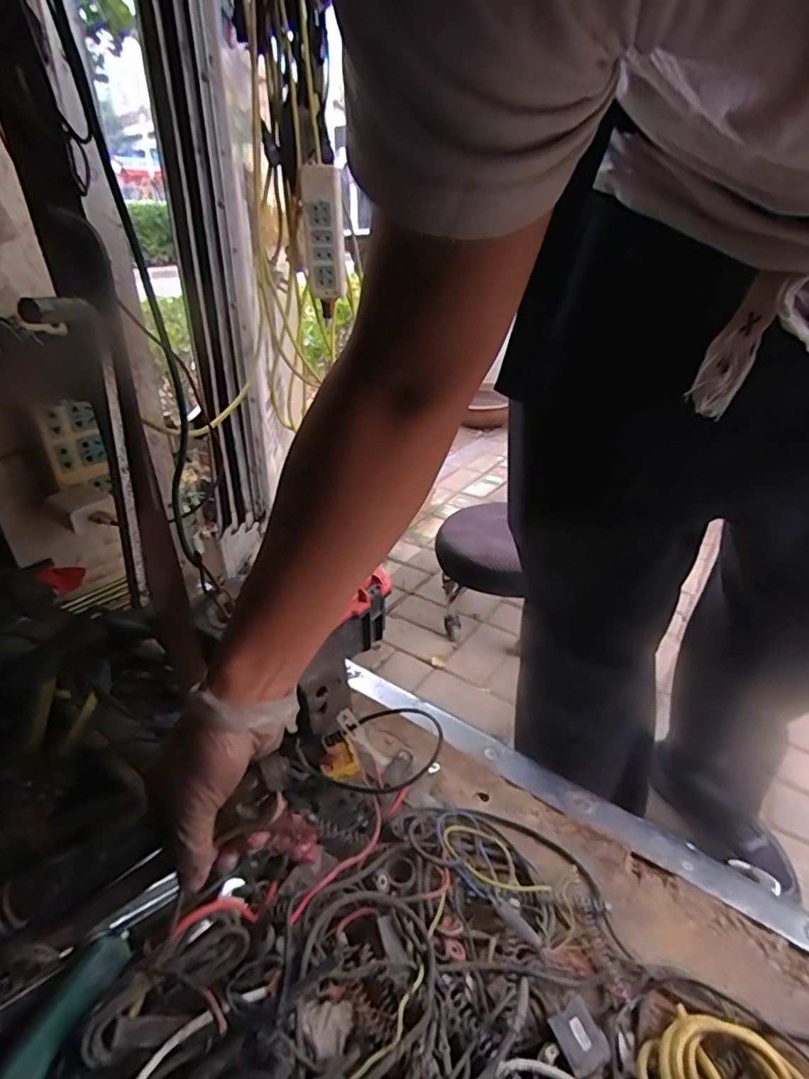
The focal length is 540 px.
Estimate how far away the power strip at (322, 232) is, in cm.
87.5
